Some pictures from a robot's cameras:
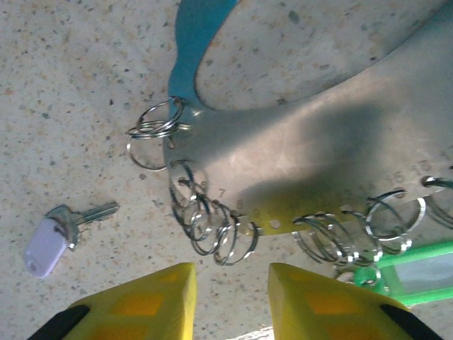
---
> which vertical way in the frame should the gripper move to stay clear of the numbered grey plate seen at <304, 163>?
down
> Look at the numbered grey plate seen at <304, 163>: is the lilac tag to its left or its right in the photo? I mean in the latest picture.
left
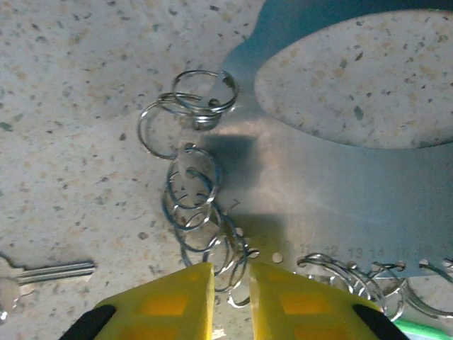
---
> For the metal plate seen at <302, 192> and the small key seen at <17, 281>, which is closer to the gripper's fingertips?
metal plate
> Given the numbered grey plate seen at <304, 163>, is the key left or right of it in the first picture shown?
left
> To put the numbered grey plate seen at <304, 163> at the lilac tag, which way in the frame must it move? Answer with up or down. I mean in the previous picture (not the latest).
down
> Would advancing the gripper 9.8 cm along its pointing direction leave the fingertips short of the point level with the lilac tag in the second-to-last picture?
no
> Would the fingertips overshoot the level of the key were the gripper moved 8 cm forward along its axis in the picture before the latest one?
yes
